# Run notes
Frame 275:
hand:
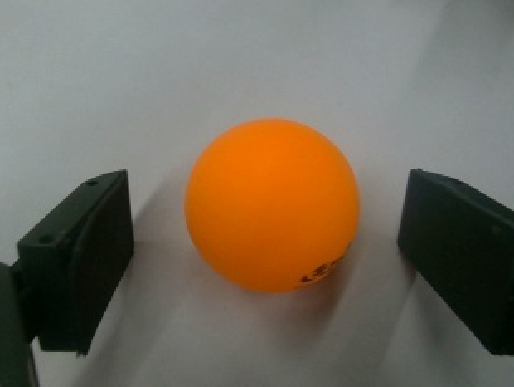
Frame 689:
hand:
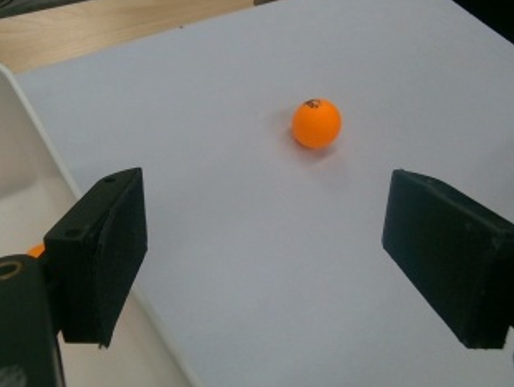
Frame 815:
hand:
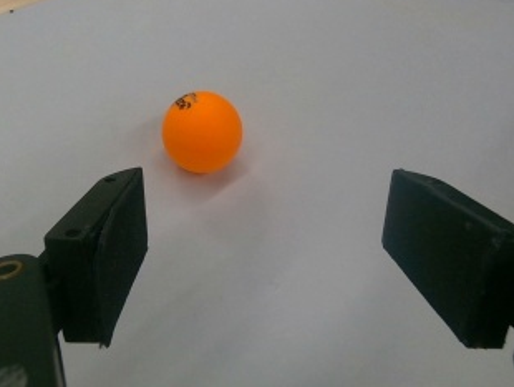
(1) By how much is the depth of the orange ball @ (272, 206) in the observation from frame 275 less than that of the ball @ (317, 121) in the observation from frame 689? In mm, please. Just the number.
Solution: 217
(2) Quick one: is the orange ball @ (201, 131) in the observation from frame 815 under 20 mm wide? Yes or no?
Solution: No.
